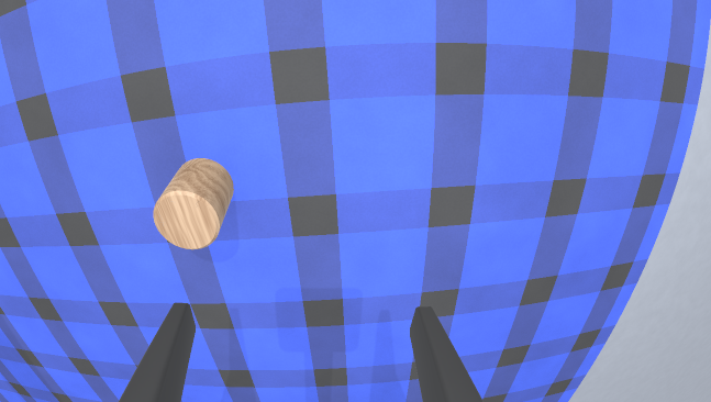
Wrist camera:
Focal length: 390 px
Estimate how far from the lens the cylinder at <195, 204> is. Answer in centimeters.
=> 12.3 cm
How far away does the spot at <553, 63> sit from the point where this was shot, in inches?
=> 5.3 in
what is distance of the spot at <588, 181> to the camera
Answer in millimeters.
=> 165 mm
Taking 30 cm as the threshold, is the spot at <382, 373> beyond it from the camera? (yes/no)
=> no
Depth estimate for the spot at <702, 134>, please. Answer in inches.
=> 36.7 in
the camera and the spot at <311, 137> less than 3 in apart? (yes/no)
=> no
